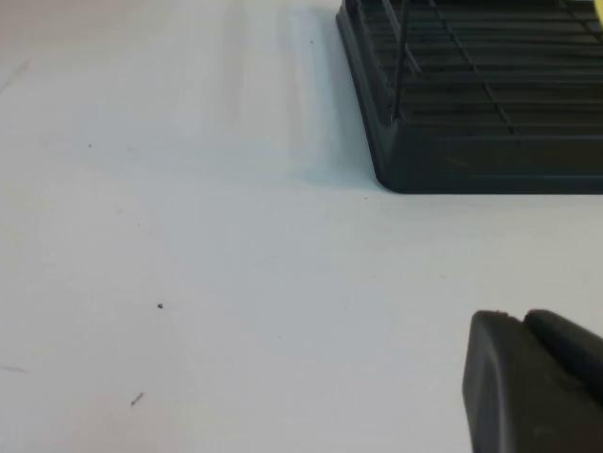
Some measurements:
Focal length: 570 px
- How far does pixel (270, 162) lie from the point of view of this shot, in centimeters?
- 40.3cm
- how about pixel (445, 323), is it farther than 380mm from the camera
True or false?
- false
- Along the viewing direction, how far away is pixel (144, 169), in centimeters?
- 39.4cm
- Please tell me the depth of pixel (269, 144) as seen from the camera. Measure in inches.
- 16.6in
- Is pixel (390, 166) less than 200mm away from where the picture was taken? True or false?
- false
